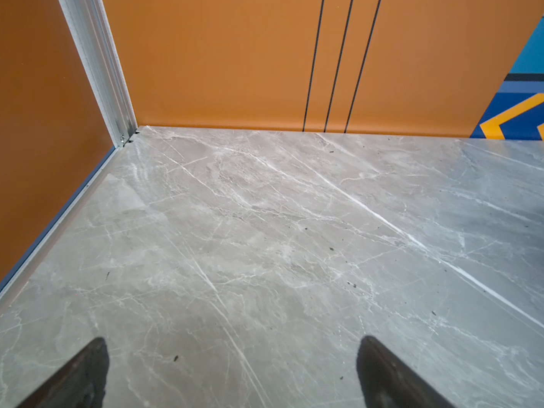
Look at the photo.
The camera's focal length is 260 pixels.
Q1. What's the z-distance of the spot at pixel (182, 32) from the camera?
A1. 37.6 centimeters.

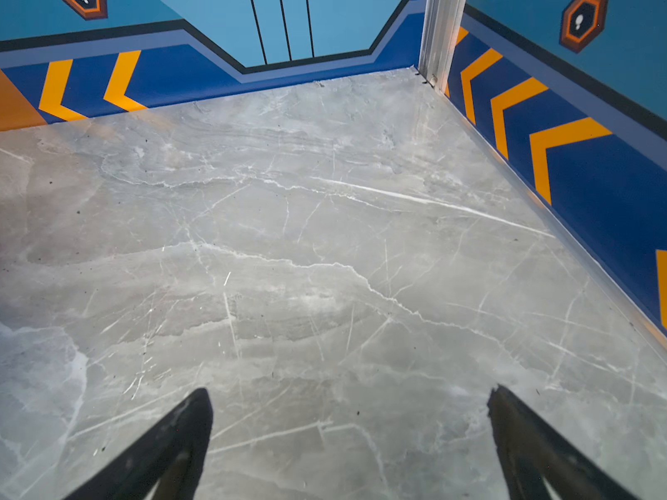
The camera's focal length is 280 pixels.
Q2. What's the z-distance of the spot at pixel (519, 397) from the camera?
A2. 16.9 centimeters.

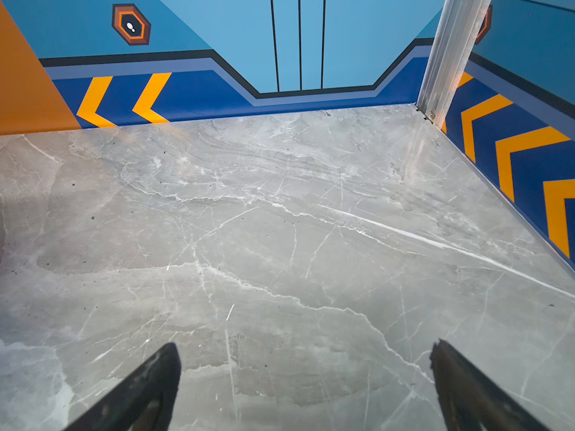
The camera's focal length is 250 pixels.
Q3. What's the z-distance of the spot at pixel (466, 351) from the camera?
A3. 16.6 centimeters.

